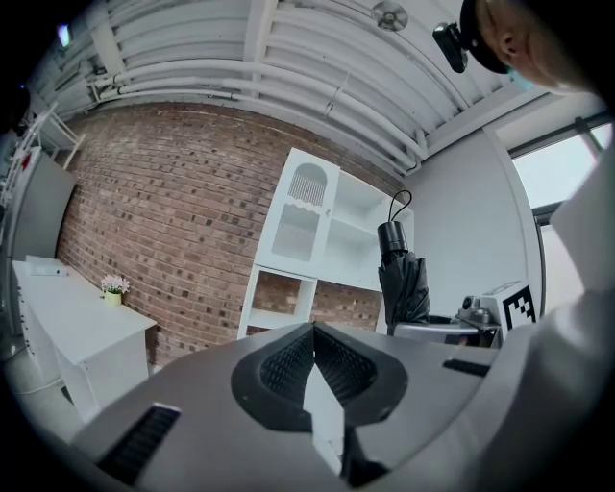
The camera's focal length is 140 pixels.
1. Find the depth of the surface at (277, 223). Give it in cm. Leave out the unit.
63
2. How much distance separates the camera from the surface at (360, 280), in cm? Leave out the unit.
94
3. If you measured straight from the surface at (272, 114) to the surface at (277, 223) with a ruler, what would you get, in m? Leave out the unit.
1.19
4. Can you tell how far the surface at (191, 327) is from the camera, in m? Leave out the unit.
0.68
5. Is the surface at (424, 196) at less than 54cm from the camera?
No
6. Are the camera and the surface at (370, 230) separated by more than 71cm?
Yes
